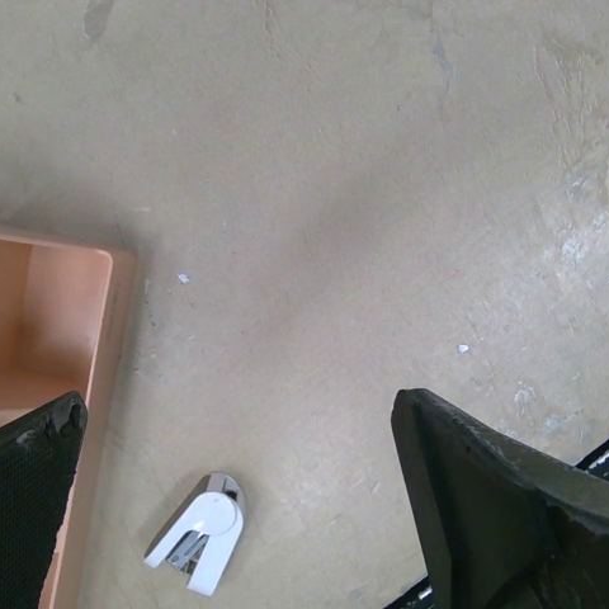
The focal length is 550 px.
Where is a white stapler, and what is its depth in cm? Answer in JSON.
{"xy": [193, 544], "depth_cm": 30.7}
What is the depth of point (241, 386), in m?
0.32
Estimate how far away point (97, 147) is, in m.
0.31
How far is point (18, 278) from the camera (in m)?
0.30
